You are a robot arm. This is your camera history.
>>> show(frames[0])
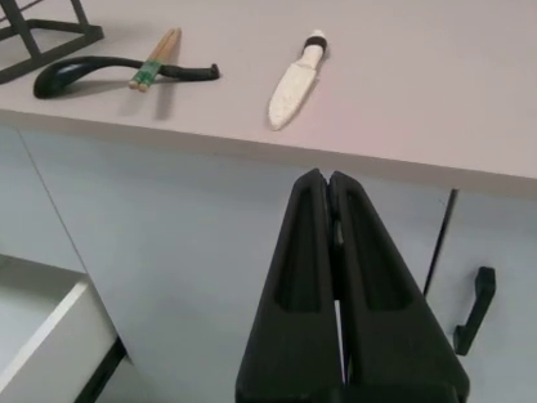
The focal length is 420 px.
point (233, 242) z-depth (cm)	42
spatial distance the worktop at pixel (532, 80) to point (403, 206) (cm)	18
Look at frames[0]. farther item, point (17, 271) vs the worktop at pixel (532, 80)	point (17, 271)
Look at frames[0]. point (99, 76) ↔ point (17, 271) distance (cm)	52
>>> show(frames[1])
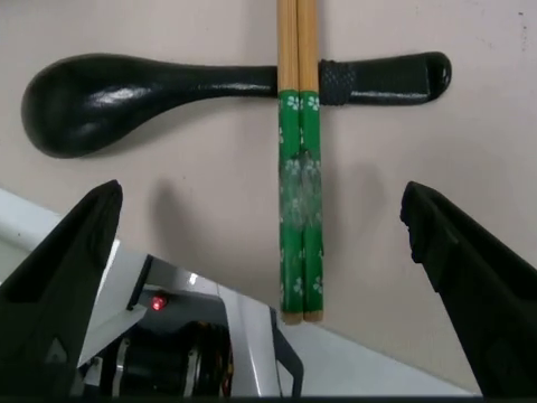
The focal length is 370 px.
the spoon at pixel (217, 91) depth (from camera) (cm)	13
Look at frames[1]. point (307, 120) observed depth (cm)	12
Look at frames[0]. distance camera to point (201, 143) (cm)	33
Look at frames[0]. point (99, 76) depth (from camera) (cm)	41
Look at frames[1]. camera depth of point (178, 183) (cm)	14
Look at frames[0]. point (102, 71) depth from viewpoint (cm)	41
